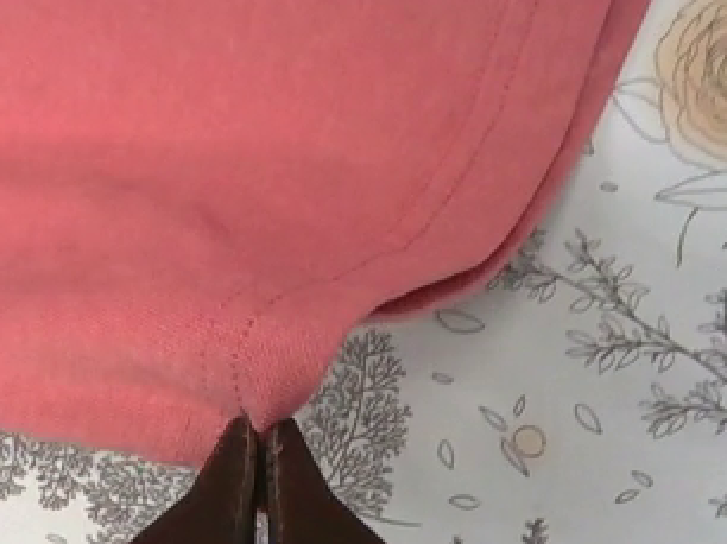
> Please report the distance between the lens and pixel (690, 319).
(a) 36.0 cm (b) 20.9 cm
(b)
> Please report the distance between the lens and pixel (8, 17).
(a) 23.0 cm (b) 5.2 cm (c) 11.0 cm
(a)
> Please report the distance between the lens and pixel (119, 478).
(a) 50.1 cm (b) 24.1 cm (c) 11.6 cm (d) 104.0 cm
(b)
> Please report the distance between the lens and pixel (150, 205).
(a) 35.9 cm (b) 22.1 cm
(b)
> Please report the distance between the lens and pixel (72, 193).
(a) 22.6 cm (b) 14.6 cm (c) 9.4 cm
(a)
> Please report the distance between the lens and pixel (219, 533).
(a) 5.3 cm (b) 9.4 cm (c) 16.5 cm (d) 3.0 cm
(b)
